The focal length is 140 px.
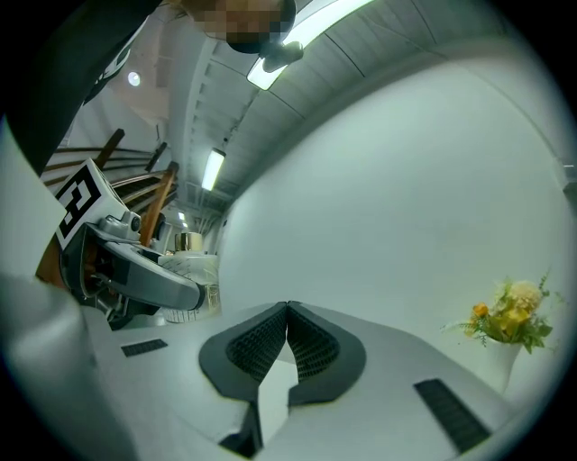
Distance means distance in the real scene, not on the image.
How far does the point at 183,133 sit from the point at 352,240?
97.17 inches

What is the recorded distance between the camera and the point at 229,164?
2.13m

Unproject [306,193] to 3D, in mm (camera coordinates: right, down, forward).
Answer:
(109, -225, 828)

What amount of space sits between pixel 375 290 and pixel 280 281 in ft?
1.73

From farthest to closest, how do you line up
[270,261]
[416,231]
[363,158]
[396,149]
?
[270,261] → [363,158] → [396,149] → [416,231]

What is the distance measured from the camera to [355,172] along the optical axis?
22.85 inches

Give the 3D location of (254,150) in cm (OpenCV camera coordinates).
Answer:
(-52.7, -119.2, 186.5)

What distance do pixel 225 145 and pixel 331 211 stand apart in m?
1.97

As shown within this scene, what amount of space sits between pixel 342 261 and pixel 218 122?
204.0cm

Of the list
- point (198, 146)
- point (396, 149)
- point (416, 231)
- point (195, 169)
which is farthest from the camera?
point (195, 169)

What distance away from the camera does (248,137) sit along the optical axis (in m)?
1.62

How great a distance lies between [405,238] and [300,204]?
602 mm

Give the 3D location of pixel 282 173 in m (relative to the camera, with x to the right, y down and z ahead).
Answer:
(-0.062, -0.511, 1.187)

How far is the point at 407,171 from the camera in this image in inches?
15.16

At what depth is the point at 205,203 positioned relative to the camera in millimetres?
3162

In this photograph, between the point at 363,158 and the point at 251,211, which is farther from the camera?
the point at 251,211

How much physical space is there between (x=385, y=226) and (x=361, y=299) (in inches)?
10.70

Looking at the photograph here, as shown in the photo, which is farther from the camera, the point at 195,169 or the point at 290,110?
the point at 195,169

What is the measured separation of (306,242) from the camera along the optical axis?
28.45 inches

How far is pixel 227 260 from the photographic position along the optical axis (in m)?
1.57

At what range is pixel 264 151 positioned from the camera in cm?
188.0

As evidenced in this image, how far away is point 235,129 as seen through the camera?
146.9cm

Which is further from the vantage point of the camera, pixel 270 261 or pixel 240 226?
pixel 240 226
